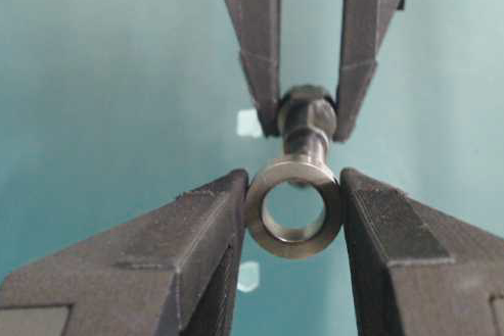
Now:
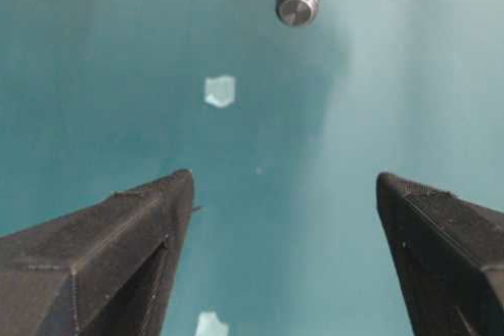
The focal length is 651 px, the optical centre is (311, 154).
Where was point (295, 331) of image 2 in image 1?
out of view
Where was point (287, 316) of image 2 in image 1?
out of view
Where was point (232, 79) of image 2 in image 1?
[259, 265]
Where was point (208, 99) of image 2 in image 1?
[236, 286]
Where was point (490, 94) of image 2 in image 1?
out of view
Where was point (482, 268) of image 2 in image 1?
on the gripper
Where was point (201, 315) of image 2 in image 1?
out of view
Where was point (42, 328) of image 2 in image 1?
on the gripper
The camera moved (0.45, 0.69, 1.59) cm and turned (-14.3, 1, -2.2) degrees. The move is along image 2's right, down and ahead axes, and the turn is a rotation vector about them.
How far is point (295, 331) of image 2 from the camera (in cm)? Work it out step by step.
In image 1: out of view, so can't triangulate
Depth ≈ 23.6 cm
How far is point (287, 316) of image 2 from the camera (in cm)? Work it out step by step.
In image 1: out of view, so can't triangulate
Depth ≈ 23.7 cm
